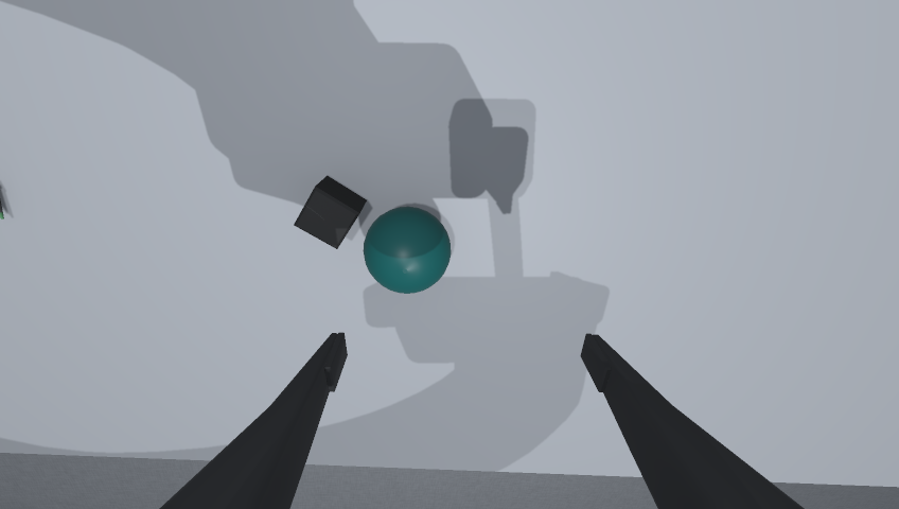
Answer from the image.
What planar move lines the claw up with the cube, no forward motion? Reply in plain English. 6.5 centimeters to the left and 3.3 centimeters up to line up with the cube.
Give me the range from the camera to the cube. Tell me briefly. Close to 17.0 centimeters.
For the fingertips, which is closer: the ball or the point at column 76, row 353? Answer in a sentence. That's the ball.
